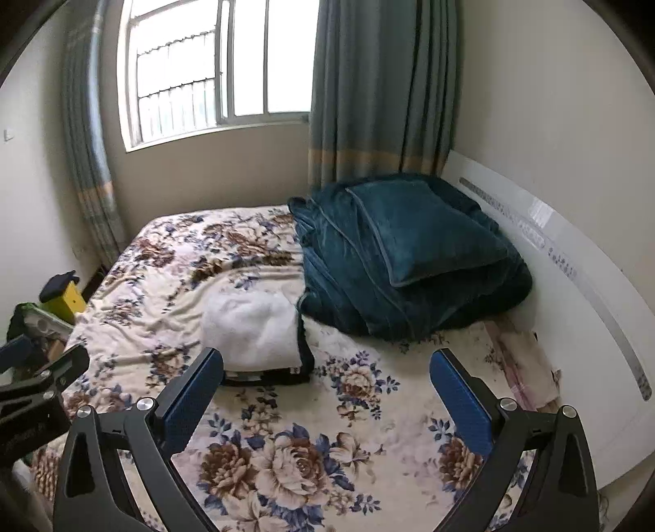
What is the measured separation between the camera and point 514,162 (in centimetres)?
87.0

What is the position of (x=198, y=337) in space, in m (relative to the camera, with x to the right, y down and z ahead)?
(-0.416, 0.191, 0.722)

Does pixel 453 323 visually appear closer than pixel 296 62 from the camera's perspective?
Yes

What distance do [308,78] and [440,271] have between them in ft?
4.81

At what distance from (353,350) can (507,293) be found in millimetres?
633

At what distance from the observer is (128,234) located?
1.72m

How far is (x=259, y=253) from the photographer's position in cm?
107.9

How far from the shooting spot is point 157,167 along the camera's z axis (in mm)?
1433

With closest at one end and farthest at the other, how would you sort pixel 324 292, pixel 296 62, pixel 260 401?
pixel 260 401, pixel 324 292, pixel 296 62

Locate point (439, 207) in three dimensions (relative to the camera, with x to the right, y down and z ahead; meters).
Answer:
(0.430, -0.273, 0.882)

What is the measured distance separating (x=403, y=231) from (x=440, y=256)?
0.540 feet

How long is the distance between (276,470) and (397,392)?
39.1 cm

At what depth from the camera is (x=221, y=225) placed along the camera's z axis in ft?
4.25

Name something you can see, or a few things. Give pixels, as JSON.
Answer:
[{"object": "white headboard", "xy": [573, 287]}]

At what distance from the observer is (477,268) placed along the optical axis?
0.74 m

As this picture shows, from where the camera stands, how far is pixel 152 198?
1.57 m

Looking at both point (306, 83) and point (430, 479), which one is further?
point (306, 83)

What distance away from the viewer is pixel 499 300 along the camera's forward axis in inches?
31.59
